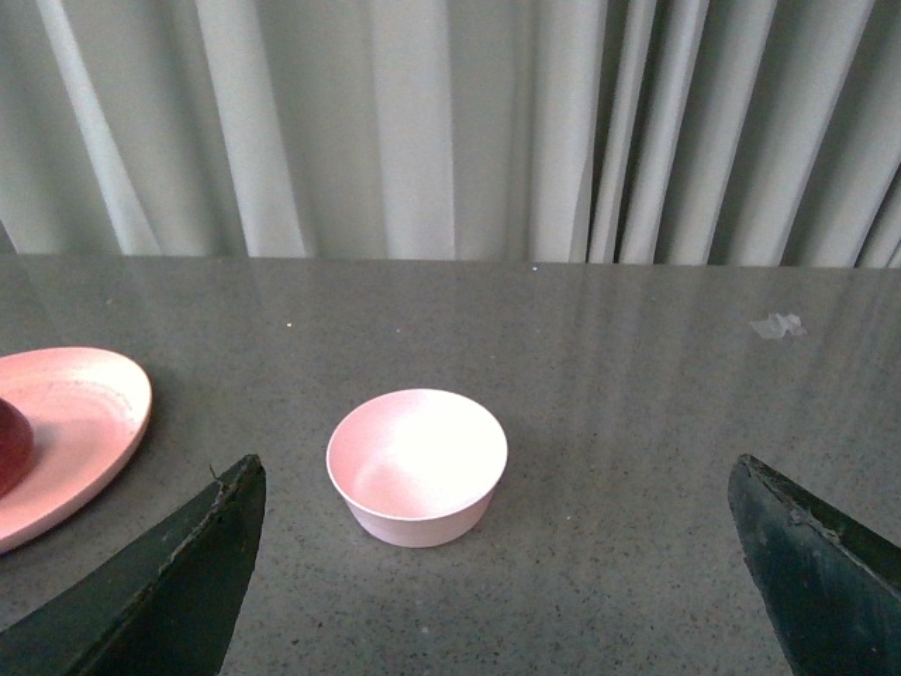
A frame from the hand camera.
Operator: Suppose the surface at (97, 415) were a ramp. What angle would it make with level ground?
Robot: 4 deg
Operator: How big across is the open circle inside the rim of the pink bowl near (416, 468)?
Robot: 11.4 cm
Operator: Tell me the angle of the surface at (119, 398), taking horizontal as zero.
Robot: 31 deg
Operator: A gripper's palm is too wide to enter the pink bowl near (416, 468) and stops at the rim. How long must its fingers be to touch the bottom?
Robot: 4.0 cm
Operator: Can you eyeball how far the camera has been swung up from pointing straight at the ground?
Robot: 57 deg
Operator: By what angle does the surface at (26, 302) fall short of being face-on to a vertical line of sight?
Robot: 0 deg
